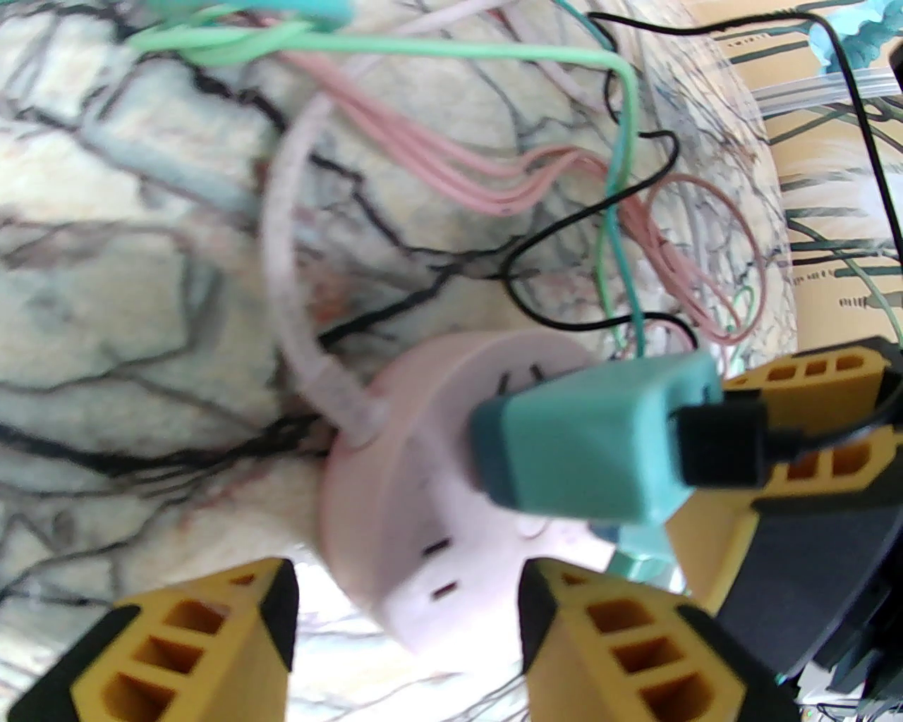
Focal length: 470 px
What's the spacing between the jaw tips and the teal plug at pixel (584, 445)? approximately 0.048 m
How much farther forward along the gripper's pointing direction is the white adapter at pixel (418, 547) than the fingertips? approximately 0.006 m
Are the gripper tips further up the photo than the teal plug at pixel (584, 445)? no
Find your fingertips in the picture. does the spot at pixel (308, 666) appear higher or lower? lower
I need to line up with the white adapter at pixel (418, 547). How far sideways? right by 0.007 m
